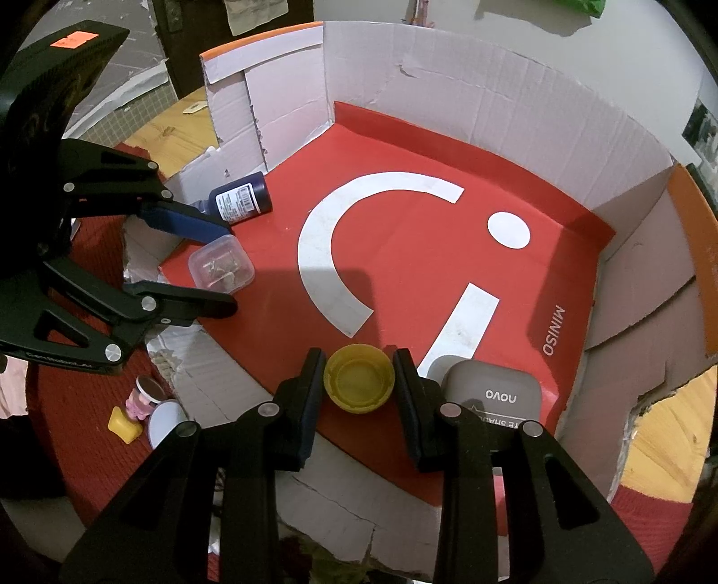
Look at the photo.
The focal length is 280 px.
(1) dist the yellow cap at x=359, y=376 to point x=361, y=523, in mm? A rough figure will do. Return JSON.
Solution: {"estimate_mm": 62}
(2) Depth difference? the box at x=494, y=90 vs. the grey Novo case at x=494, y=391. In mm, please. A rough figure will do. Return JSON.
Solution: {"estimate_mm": 34}
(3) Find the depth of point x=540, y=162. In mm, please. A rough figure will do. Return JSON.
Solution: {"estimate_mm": 144}
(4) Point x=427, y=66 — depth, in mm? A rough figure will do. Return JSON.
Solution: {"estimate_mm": 143}
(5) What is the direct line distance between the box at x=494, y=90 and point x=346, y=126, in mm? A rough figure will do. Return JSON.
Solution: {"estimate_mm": 136}
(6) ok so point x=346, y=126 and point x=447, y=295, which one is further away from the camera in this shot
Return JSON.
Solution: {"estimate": "point x=346, y=126"}
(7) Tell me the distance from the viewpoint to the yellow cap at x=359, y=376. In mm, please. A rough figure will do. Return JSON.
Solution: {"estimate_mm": 114}
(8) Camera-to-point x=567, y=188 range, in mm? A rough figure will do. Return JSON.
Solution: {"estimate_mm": 141}
